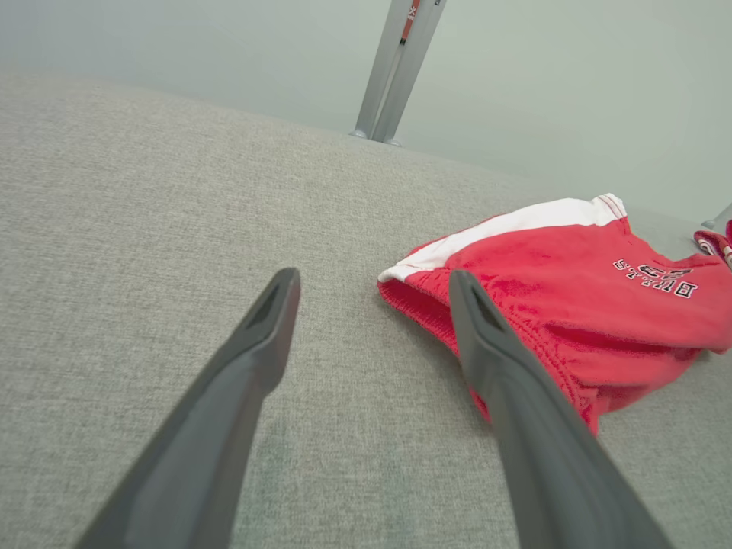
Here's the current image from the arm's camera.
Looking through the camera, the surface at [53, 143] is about 0.231 meters away.
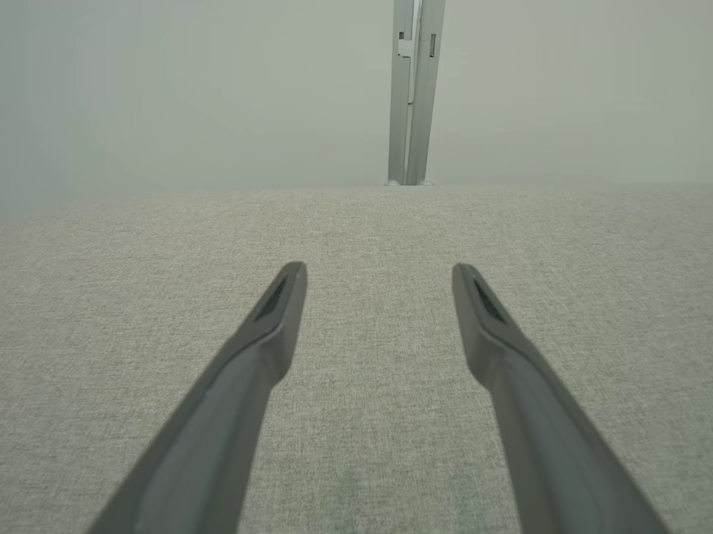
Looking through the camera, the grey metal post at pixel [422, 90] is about 0.636 meters away.
